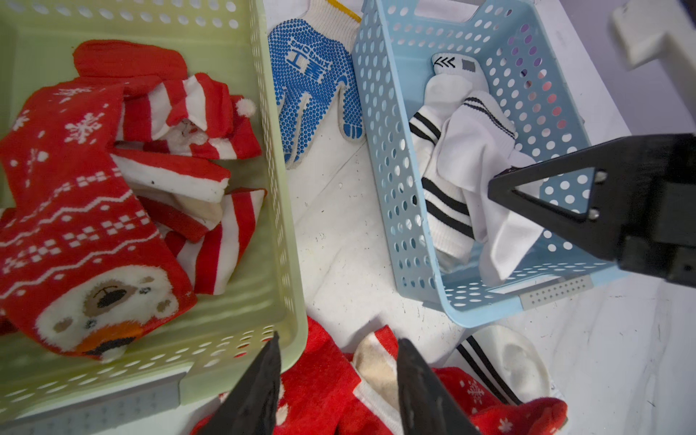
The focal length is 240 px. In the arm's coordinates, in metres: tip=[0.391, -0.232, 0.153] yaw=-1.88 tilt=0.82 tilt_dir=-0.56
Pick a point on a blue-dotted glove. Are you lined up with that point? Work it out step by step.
Blue-dotted glove: at (312, 86)
Where the gripper would land if lowered straight down: (307, 325)
Error right in the image ≈ -0.003 m
Error up in the image ≈ 0.229 m
Image right, in the arm's axes = (cos(yaw), sin(yaw)) = (cos(-1.88), sin(-1.88)) = (-0.304, -0.953)
Image up, in the arm's axes = (-sin(yaw), cos(yaw)) = (0.953, -0.304)
Move = error right × image right + error up × image up = -0.003 × (-0.304, -0.953) + 0.229 × (0.953, -0.304) = (0.219, -0.067) m
Target = tip + move = (0.391, -0.232) + (0.219, -0.067) = (0.610, -0.299) m
Length of the move = √(0.219² + (-0.067)²) = 0.229 m
Lined up (within 0.02 m)? 0.229 ≥ 0.02, so no
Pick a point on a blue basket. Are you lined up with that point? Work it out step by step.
Blue basket: at (388, 158)
Where the gripper would land if lowered straight down: (307, 325)
Error right in the image ≈ 0.065 m
Error up in the image ≈ 0.134 m
Image right, in the arm's axes = (cos(yaw), sin(yaw)) = (cos(-1.88), sin(-1.88)) = (-0.304, -0.953)
Image up, in the arm's axes = (-sin(yaw), cos(yaw)) = (0.953, -0.304)
Move = error right × image right + error up × image up = 0.065 × (-0.304, -0.953) + 0.134 × (0.953, -0.304) = (0.108, -0.103) m
Target = tip + move = (0.391, -0.232) + (0.108, -0.103) = (0.499, -0.335) m
Length of the move = √(0.108² + (-0.103)²) = 0.149 m
Lined up (within 0.02 m)? 0.149 ≥ 0.02, so no
